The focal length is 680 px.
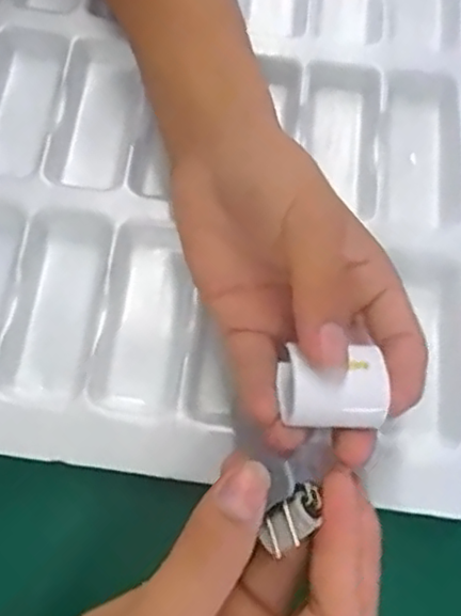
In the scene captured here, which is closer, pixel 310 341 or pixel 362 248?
pixel 310 341

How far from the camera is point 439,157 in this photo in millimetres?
360

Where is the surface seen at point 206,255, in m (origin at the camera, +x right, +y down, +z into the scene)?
(-0.011, -0.025, 0.308)

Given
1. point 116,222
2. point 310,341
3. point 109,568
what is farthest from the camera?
point 116,222

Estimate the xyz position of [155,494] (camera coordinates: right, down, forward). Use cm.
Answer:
(-3.3, 8.1, 31.0)

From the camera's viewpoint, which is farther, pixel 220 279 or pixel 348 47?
pixel 348 47

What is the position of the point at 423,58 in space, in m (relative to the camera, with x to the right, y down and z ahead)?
(0.109, -0.142, 0.373)

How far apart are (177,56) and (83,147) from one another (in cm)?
7.8

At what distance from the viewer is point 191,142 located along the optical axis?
30.6 centimetres

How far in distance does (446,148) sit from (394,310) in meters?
0.119

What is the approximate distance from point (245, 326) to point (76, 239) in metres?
0.104

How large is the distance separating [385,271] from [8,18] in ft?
0.833

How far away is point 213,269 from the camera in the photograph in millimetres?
306

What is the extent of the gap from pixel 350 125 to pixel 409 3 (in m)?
0.087

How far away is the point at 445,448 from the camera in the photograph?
324mm

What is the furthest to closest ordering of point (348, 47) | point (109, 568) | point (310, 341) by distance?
point (348, 47)
point (109, 568)
point (310, 341)

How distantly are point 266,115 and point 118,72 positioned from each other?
11.7 cm

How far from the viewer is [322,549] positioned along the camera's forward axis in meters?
0.248

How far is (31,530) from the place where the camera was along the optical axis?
30.0 cm

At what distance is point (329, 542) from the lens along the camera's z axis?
24.8cm

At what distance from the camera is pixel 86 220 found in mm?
340

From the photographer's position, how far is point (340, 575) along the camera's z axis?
24.7cm
